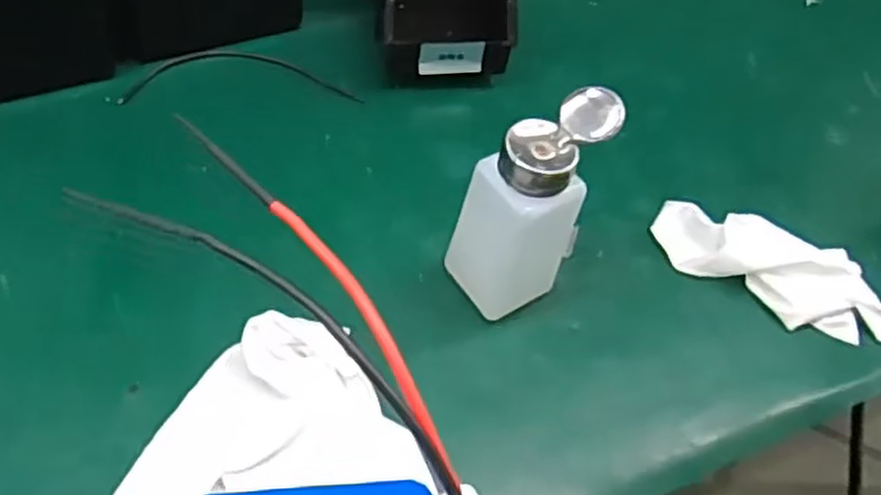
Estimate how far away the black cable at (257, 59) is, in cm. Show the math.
Opposite edges: (115, 100), (358, 97)
True span ≈ 19.5 cm
Span in pixels = √((358 - 115)² + (100 - 97)²) = 243 px
Focal length ≈ 740 px
Distance from the camera = focal length × true span / span in pixels = 740 × 19.5 / 243 = 59.4 cm
